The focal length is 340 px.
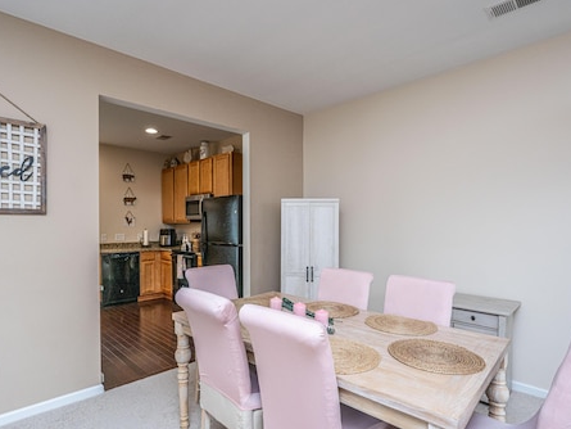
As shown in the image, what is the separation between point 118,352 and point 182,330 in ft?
5.69

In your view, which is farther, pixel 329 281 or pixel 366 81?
pixel 366 81

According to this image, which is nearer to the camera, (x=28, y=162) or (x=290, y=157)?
(x=28, y=162)

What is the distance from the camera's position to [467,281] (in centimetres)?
310

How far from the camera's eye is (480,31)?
2618mm

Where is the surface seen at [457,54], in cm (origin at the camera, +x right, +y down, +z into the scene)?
(137, -128, 294)

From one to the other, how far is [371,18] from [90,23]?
6.26ft

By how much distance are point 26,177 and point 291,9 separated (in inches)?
81.8

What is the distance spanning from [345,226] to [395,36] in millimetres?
1937

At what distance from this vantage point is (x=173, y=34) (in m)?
2.48

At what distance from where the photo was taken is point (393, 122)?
11.8ft

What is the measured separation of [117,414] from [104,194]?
4127mm

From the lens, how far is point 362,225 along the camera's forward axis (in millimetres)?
3795

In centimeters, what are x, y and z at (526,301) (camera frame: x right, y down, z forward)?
(189, 69, 282)

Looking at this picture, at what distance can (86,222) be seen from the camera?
2.49m

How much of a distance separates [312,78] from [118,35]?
170 centimetres

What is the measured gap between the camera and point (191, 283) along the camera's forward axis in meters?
2.53

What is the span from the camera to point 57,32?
2384mm

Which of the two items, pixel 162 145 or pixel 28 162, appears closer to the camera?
pixel 28 162

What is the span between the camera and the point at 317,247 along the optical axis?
368cm

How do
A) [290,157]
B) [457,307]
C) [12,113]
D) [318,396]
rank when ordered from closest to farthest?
[318,396], [12,113], [457,307], [290,157]

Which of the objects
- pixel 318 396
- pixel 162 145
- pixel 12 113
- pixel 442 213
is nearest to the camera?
pixel 318 396

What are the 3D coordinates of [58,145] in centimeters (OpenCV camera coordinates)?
(-164, -49, 237)
